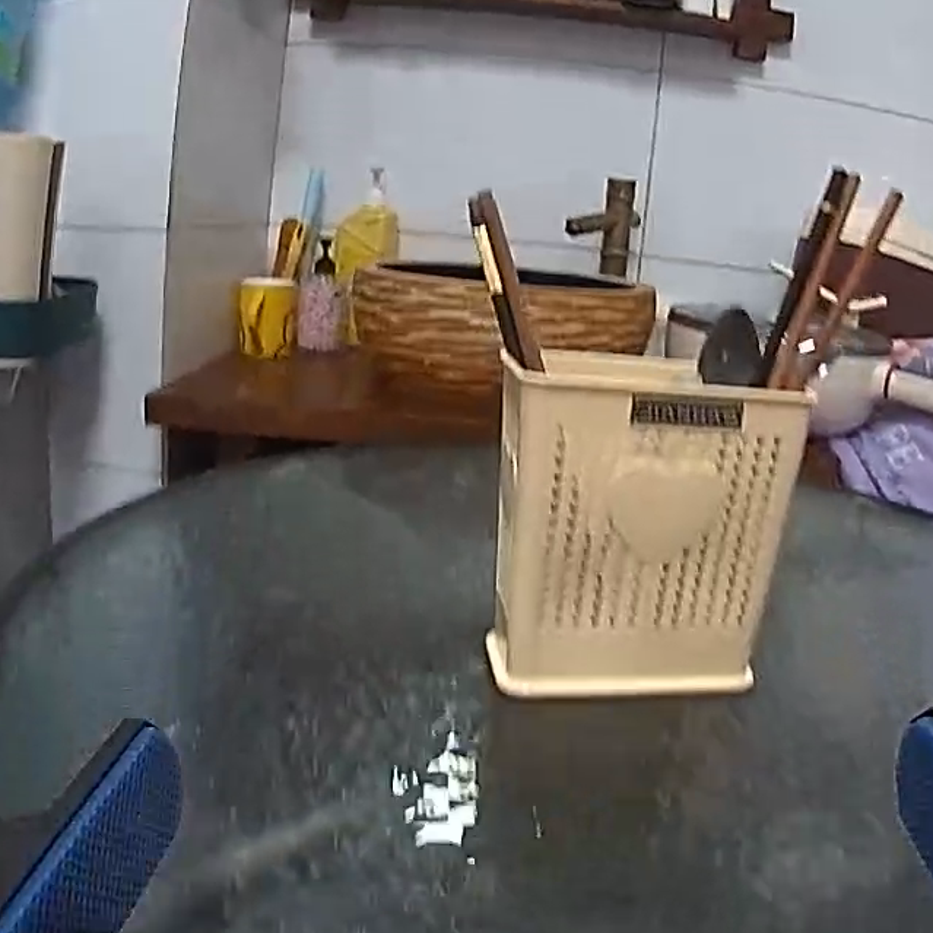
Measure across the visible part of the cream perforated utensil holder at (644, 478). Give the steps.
Physical size ≈ 13.7 cm
Opposite edges: (498, 521), (780, 538)
Size in the image = √((780 − 498)² + (538 − 521)²) = 283 px
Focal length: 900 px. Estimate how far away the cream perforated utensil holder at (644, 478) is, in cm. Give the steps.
Depth = focal length × physical size / size in the image = 900 × 13.7 / 283 = 43.6 cm
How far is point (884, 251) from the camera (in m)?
1.125
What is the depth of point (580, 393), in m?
0.383
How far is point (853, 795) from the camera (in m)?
0.360
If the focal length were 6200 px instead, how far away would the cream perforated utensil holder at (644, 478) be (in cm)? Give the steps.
Depth = focal length × physical size / size in the image = 6200 × 13.7 / 283 = 300.1 cm
